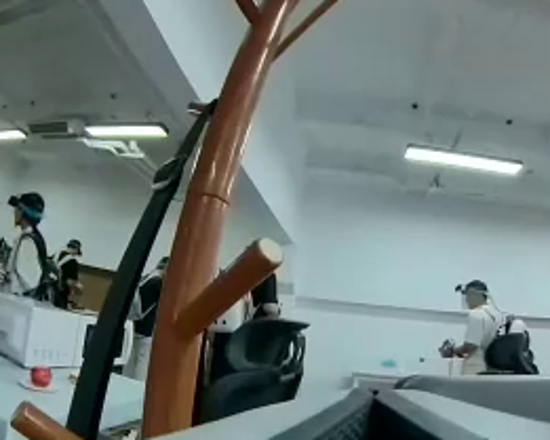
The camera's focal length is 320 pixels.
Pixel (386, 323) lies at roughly 3.434m from the camera.
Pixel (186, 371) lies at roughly 0.191m from the camera.
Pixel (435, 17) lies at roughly 1.986m from the camera.
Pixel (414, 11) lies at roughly 2.004m from the camera.
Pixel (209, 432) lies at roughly 0.080m from the camera.
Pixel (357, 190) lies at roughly 3.997m from the camera.
